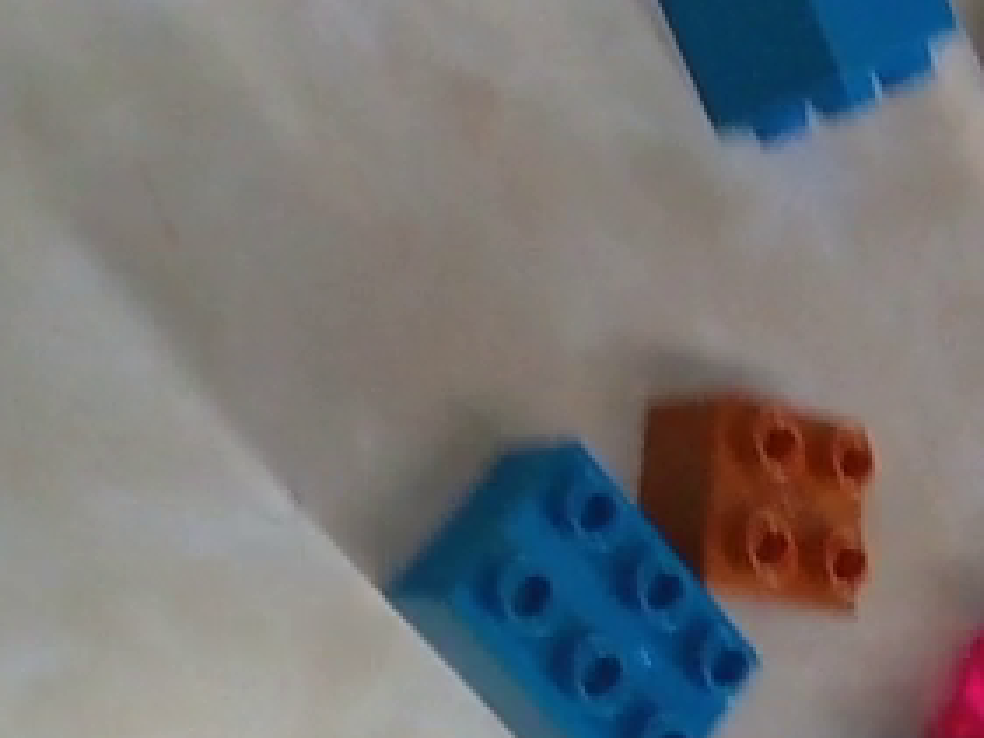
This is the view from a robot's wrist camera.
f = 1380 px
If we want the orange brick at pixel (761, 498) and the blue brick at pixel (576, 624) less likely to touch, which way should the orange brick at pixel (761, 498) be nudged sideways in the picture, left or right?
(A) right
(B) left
(A)
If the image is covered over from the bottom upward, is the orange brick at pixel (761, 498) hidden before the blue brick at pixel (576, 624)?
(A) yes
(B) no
(B)
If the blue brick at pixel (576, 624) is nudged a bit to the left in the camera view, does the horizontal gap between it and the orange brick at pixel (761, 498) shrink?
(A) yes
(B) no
(B)
